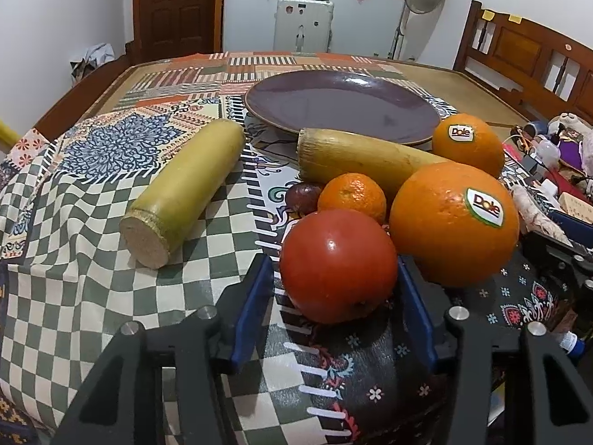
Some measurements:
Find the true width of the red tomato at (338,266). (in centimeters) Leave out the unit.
4.5
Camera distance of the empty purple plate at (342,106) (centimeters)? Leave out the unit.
28.2
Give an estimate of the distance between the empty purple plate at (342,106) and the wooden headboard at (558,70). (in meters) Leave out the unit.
1.360
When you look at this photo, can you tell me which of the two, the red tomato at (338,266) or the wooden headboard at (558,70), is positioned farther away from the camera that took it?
wooden headboard
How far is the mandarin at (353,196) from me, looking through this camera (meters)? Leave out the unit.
0.138
